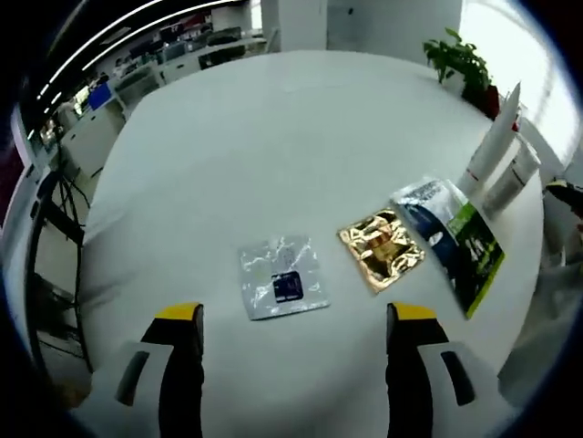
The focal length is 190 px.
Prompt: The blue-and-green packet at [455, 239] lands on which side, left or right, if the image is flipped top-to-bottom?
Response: right

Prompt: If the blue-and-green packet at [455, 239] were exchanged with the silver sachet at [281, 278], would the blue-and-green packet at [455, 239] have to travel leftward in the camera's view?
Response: yes

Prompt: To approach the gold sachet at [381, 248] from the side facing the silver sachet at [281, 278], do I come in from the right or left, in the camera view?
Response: left

